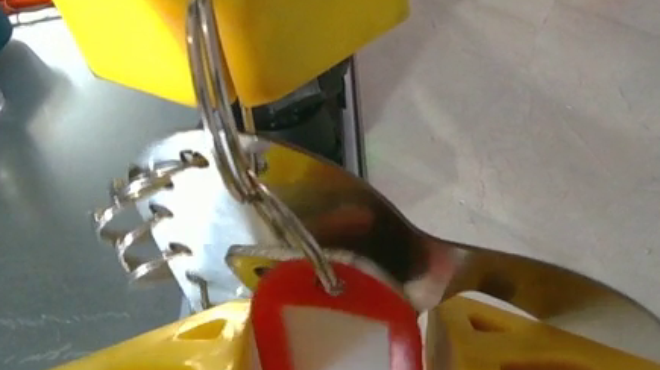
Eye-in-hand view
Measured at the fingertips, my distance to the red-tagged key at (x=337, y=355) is 0.3 inches.
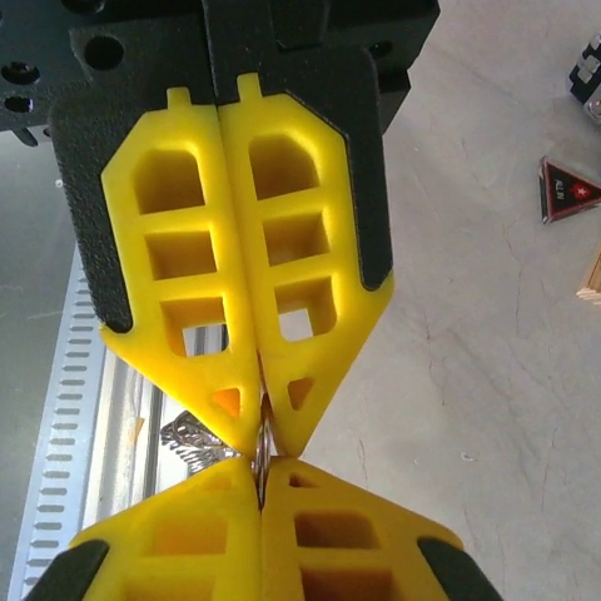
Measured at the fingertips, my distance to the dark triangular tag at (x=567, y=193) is 17.3 inches.
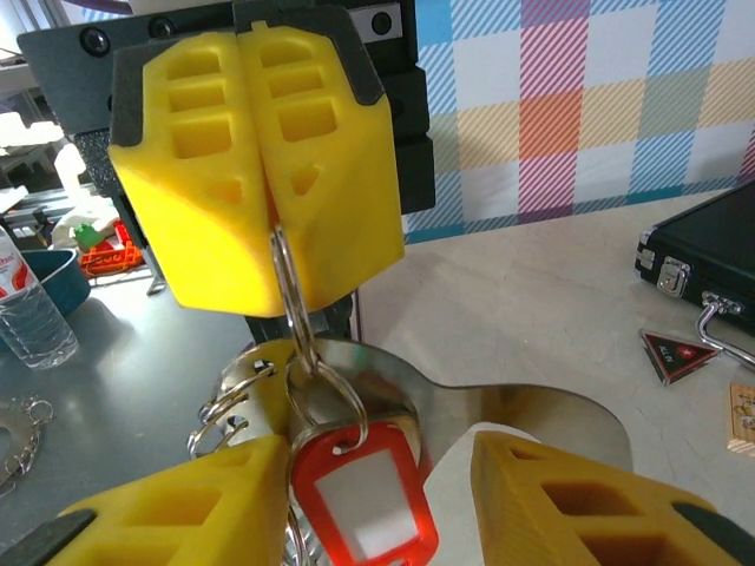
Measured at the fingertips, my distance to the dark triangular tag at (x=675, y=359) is 16.9 inches.
